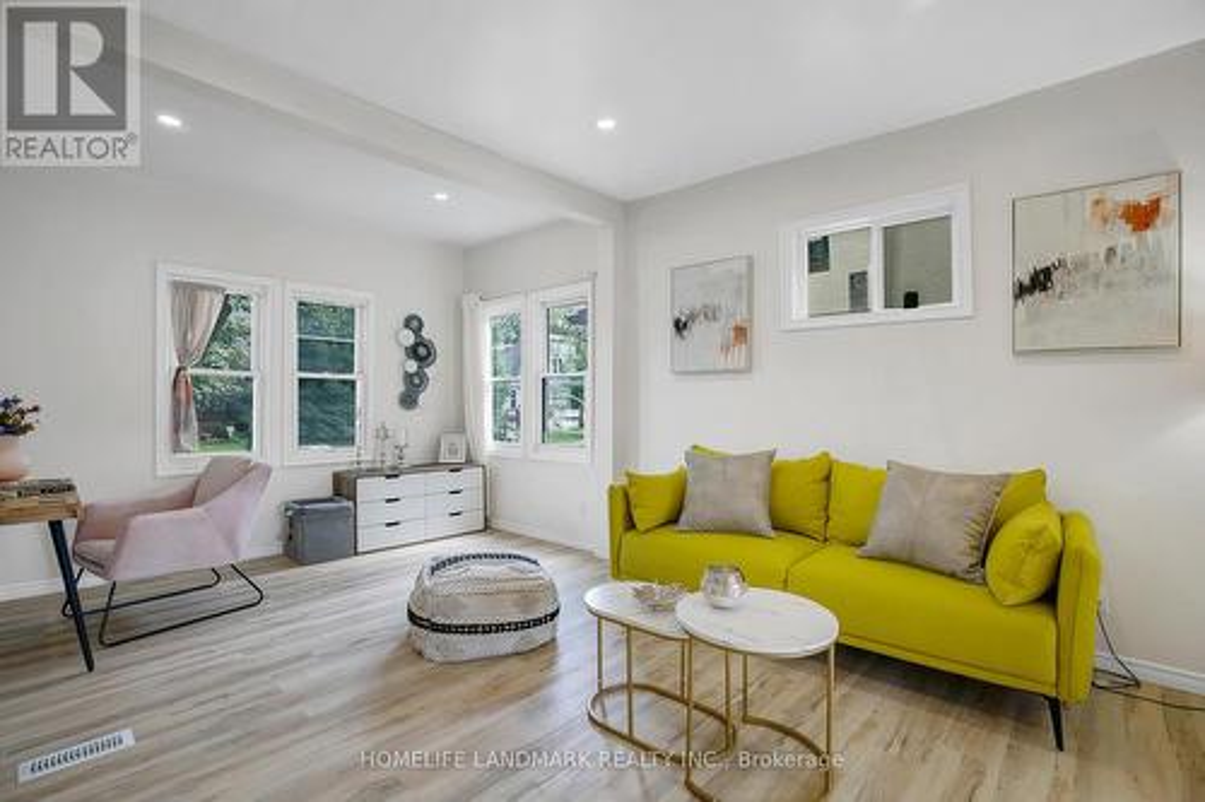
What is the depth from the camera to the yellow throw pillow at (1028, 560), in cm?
218.9
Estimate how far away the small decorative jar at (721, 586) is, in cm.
208.8
